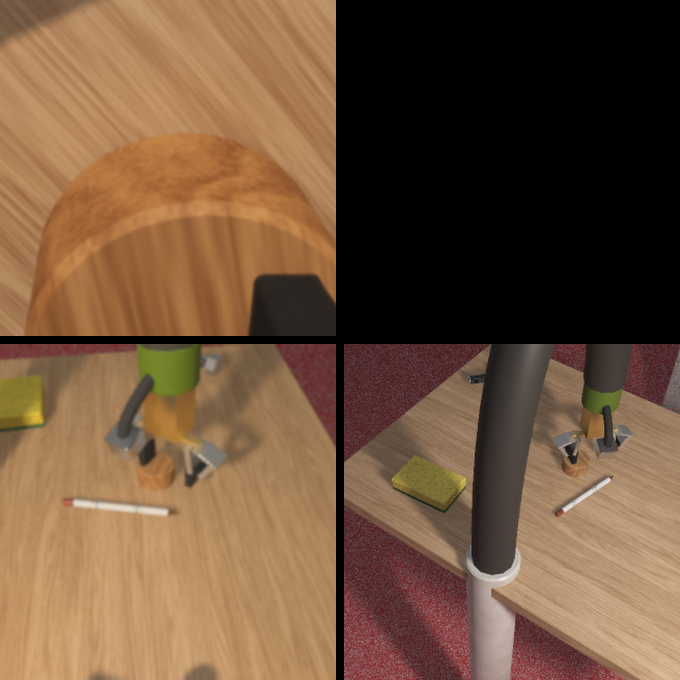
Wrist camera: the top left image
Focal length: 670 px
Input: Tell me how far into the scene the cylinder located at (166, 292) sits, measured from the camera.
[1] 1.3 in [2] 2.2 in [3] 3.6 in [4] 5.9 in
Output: 3
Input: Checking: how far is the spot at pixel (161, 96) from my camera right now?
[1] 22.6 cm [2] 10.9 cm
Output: 2
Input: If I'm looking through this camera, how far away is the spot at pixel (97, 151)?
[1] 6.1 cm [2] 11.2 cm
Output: 2
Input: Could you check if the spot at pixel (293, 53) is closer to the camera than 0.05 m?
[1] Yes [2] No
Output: 2
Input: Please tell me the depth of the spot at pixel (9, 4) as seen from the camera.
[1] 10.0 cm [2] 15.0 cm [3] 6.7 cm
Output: 1
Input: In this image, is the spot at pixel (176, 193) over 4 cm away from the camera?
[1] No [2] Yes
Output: 2
